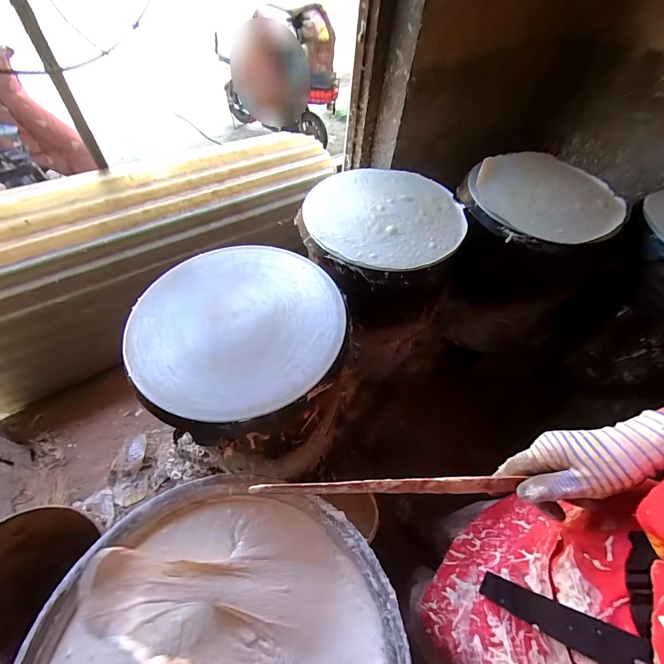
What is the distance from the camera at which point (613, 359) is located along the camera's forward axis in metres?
0.989

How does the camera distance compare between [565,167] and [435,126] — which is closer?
[565,167]

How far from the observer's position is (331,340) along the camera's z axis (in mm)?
586

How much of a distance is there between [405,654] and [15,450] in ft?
4.478

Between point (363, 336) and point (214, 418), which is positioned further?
point (363, 336)

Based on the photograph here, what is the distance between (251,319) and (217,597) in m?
0.421

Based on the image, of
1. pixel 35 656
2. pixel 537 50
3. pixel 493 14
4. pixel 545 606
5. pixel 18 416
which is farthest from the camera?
pixel 18 416

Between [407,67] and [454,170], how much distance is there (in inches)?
17.82

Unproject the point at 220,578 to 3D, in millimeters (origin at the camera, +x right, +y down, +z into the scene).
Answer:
(-167, 370, 516)

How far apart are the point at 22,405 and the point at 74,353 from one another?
0.285 metres

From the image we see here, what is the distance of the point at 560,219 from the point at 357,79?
691 mm

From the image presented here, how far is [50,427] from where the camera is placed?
133.3 cm

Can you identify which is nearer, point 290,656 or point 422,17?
point 290,656

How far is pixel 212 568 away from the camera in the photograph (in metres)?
0.518

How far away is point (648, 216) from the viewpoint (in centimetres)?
88.6

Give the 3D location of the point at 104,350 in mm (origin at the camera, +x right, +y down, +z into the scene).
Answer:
(-925, 75, 1400)

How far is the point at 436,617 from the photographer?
1.914ft

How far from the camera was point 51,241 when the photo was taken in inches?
43.98

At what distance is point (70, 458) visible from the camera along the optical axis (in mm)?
1235

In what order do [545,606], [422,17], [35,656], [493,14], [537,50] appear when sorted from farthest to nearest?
[537,50]
[493,14]
[422,17]
[35,656]
[545,606]

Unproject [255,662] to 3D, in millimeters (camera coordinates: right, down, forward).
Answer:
(-110, 475, 494)

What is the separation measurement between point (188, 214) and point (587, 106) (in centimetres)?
146.1

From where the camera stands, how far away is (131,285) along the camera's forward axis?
1.236 m
